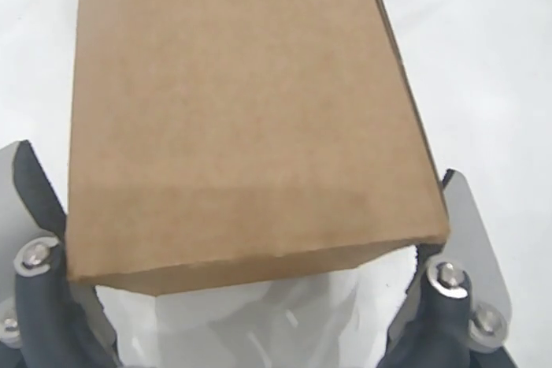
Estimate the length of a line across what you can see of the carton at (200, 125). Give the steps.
Physical size ≈ 8.1 cm
Edge pixels: (70, 159), (404, 73)
Apparent size = √((404 − 70)² + (159 − 73)²) = 345 px
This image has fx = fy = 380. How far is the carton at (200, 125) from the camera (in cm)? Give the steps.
Distance from the camera = focal length × physical size ÷ apparent size = 380 × 8.1 ÷ 345 = 8.9 cm
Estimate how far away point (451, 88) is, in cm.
18.1
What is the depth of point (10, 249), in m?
0.081
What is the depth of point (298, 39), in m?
0.093
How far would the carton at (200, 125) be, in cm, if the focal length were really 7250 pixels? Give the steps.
Distance from the camera = focal length × physical size ÷ apparent size = 7250 × 8.1 ÷ 345 = 170.2 cm
